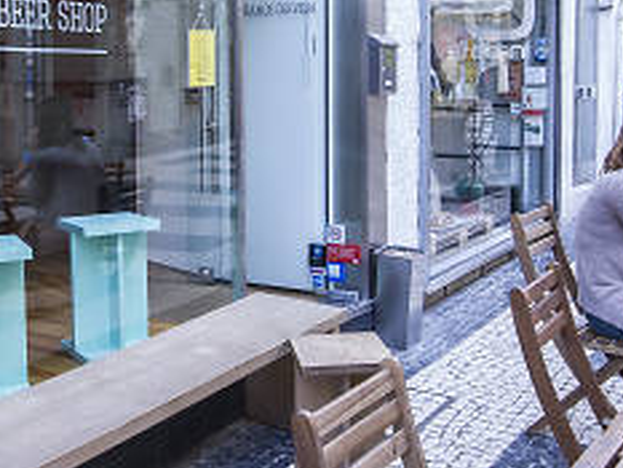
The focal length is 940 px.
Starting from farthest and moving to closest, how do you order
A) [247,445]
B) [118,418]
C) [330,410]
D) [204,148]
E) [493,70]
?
[493,70] → [204,148] → [247,445] → [118,418] → [330,410]

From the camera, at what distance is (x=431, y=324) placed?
222 inches

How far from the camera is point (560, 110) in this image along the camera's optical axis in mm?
8972

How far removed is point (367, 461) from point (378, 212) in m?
3.48

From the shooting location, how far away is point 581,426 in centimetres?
413

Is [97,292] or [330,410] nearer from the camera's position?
[330,410]

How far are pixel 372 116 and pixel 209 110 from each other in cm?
106

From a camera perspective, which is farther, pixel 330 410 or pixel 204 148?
pixel 204 148

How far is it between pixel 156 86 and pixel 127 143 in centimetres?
32

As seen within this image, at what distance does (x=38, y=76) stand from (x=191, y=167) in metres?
1.20

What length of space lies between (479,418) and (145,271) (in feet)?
5.26

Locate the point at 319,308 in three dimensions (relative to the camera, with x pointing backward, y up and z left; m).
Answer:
(-4.15, -0.31, -0.03)

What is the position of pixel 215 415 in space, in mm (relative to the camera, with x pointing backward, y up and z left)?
(-4133, -759, 414)

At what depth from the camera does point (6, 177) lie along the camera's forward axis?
3.94 m

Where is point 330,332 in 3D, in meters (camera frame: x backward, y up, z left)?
(-4.06, -0.40, -0.08)

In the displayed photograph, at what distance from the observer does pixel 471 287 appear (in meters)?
6.49

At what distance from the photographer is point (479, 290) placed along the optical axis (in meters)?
6.41

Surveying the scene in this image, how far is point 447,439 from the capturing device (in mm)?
4008

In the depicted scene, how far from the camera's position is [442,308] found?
19.6 ft

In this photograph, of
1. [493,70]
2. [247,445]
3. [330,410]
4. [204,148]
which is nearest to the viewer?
[330,410]

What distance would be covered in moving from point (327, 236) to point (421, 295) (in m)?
0.60

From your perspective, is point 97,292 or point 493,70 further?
point 493,70

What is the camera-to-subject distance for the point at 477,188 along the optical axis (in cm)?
742
